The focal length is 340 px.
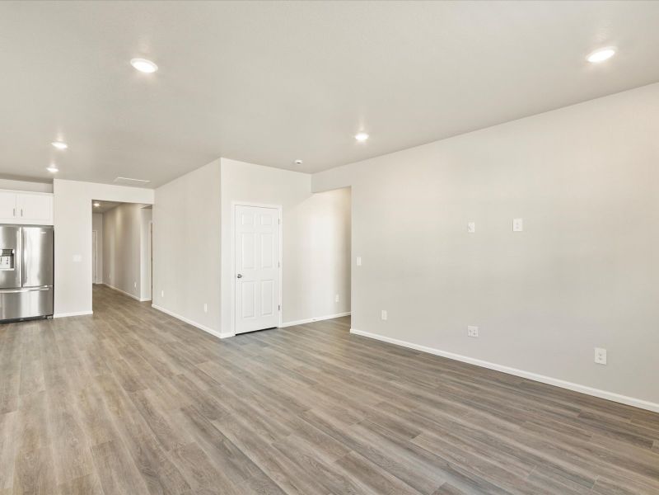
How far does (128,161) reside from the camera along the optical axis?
16.9ft

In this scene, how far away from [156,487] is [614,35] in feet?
12.7

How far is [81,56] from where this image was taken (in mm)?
2326

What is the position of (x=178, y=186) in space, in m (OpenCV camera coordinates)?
(-2.87, -1.15, 6.43)

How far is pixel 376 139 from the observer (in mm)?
4164

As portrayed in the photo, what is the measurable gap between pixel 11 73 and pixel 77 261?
529cm

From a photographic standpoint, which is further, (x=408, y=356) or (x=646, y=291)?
(x=408, y=356)

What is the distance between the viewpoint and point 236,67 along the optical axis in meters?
2.48

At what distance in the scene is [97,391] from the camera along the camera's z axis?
3211 mm

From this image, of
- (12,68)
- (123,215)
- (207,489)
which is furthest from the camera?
(123,215)

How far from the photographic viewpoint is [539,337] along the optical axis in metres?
3.40

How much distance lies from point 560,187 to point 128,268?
1007 cm

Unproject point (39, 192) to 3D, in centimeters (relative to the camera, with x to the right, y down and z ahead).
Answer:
(-574, -109, 670)

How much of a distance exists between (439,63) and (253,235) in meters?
3.79

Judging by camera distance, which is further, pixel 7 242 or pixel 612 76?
pixel 7 242

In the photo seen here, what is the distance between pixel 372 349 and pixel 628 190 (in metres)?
3.18

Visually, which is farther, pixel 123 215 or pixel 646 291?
pixel 123 215

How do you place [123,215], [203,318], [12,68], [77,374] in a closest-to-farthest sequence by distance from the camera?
[12,68], [77,374], [203,318], [123,215]

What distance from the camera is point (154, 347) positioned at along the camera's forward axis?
15.0 feet

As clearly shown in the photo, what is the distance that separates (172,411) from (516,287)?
11.5ft

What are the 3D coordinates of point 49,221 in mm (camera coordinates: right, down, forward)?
(-5392, -499, 6504)

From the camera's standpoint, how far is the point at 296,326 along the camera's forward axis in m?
5.85

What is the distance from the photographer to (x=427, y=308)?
4367 millimetres
